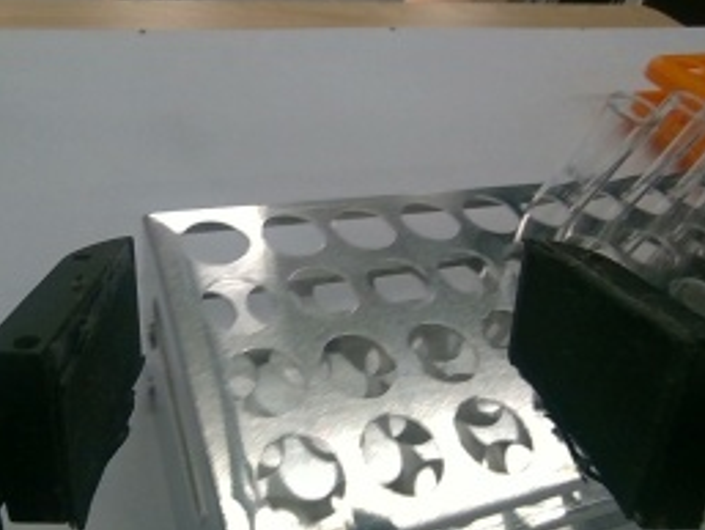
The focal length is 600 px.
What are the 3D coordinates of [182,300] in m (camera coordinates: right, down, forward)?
(-0.043, 0.009, 0.145)

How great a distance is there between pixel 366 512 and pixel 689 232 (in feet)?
0.536

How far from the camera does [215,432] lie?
0.404ft

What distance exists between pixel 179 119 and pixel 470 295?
224 mm

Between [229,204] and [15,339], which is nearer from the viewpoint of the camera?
[15,339]

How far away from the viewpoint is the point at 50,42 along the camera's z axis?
358mm

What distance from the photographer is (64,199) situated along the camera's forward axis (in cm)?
26.1

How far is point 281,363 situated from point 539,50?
45.6 cm

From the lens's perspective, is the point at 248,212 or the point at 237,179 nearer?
the point at 248,212

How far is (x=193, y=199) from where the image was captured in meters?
0.283

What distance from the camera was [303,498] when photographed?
11.8 centimetres

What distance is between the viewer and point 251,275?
0.513 feet

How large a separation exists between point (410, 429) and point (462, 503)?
0.71 inches

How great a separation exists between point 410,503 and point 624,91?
1.490 ft

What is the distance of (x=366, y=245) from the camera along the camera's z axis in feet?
0.579

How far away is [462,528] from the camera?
0.125 m

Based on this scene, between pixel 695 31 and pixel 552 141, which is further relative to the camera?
pixel 695 31

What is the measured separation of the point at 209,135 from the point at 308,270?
0.620 feet

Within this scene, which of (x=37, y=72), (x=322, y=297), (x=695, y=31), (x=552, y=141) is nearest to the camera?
(x=322, y=297)

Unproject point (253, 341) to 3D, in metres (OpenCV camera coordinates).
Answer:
(-0.024, 0.018, 0.142)

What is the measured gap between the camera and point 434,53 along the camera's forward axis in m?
0.467

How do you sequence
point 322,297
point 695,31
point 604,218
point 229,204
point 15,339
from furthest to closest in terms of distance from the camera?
point 695,31
point 229,204
point 604,218
point 322,297
point 15,339

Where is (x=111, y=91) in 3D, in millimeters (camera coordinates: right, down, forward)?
(-142, -102, 332)
